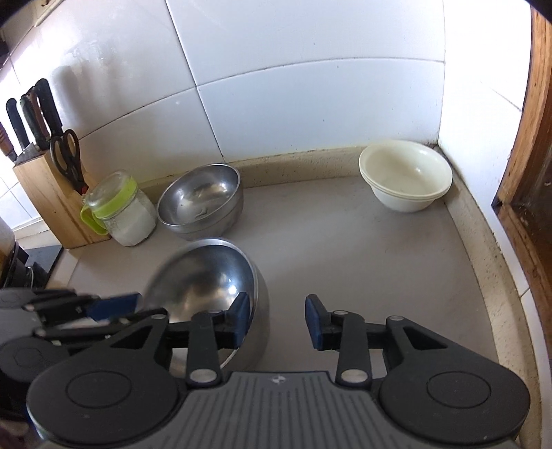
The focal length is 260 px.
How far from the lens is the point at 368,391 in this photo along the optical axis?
5.2 centimetres

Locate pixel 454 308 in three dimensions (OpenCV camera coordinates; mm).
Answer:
(172, 66, 201)

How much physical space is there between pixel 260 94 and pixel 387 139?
0.597 ft

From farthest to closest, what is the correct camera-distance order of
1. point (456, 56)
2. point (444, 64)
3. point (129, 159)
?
point (129, 159)
point (444, 64)
point (456, 56)

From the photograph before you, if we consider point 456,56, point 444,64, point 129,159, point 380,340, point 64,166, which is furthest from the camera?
point 129,159

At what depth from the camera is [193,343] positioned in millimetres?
71

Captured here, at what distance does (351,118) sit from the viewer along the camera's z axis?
299mm

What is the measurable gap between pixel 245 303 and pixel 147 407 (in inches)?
3.14

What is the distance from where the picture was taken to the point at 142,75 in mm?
254

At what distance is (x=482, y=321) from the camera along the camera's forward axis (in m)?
0.183

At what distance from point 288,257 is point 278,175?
0.136 metres

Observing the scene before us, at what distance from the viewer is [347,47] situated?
226 mm

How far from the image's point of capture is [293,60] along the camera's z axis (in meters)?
0.247

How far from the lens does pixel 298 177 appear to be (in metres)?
0.361

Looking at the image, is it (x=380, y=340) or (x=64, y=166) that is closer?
(x=380, y=340)

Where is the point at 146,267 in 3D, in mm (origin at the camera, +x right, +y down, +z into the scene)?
(-182, 38, 320)

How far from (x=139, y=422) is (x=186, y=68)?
34.2 cm

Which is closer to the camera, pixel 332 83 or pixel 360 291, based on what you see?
pixel 360 291

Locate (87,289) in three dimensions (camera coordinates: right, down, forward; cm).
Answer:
(-30.1, 7.8, 31.7)

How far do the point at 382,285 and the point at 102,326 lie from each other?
24.1cm

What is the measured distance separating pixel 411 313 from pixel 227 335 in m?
0.191

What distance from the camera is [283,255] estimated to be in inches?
11.33

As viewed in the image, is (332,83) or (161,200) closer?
(332,83)
